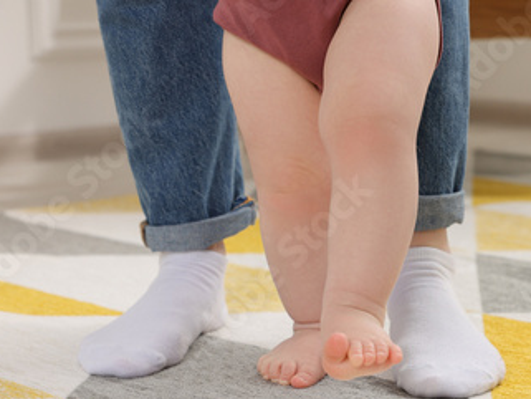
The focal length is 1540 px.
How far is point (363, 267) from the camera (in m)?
1.294
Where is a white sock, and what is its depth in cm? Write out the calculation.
Location: (161, 318)
Endpoints: (91, 373), (225, 264)
Size in pixels = sqrt((225 - 91)**2 + (373 - 264)**2) = 173 px
Actual size ~ 17.4 cm
Depth = focal length * actual size / size in pixels = 1540 * 17.4 / 173 = 154.9 cm
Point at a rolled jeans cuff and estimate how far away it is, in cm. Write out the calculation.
Location: (199, 230)
Endpoints: (143, 242), (255, 216)
Size in pixels = sqrt((255 - 143)**2 + (242 - 216)**2) = 115 px
Actual size ~ 12.2 cm
Depth = focal length * actual size / size in pixels = 1540 * 12.2 / 115 = 163.4 cm
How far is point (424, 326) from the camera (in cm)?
146.7
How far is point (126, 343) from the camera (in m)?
1.497
